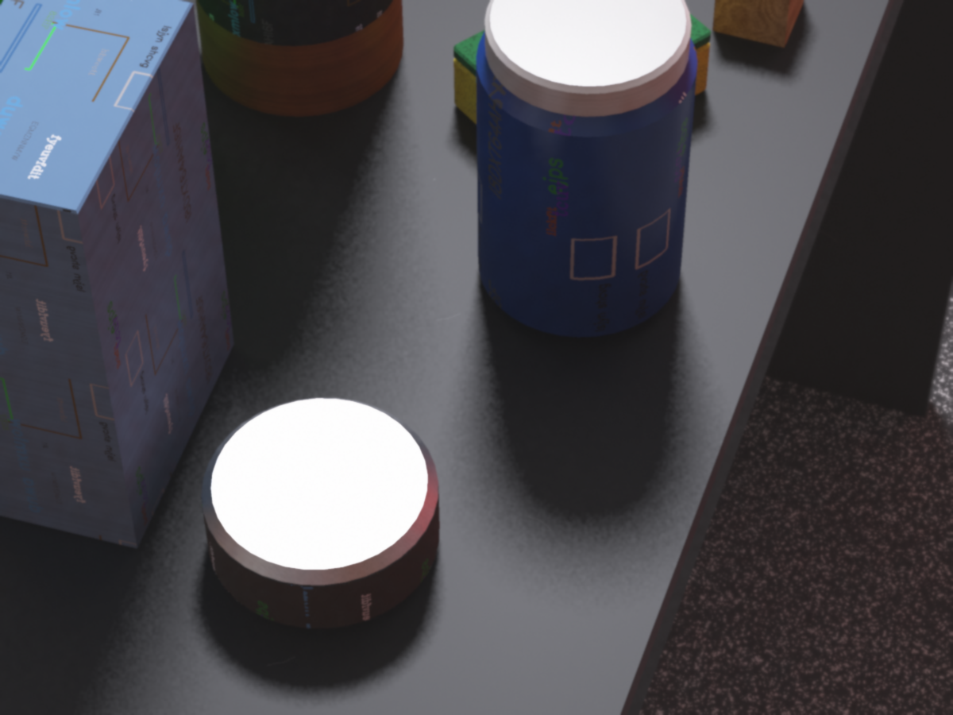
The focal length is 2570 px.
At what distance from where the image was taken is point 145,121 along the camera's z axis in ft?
2.794

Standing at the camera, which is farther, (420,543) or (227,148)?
(227,148)

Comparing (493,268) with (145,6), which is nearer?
(145,6)

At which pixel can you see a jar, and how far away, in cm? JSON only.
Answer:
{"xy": [583, 159], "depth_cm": 92.7}

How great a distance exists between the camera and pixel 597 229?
955 millimetres

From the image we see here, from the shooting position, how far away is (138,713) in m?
0.896

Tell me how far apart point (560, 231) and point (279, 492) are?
0.476 ft

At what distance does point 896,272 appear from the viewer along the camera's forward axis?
1.952 m

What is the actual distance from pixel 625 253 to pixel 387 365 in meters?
0.105

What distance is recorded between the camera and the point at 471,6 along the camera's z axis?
1.136 meters

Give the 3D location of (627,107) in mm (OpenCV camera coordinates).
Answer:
(54, -89, 916)

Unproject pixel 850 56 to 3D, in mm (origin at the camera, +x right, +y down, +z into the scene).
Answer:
(162, -130, 1113)

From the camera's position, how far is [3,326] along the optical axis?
0.864 metres

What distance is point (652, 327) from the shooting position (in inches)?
39.83

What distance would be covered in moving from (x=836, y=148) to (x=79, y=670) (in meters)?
0.392

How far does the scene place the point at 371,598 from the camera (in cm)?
90.7

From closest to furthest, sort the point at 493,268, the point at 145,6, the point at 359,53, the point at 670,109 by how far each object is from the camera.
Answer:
the point at 145,6 < the point at 670,109 < the point at 493,268 < the point at 359,53

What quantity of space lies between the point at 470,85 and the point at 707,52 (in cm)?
10.1
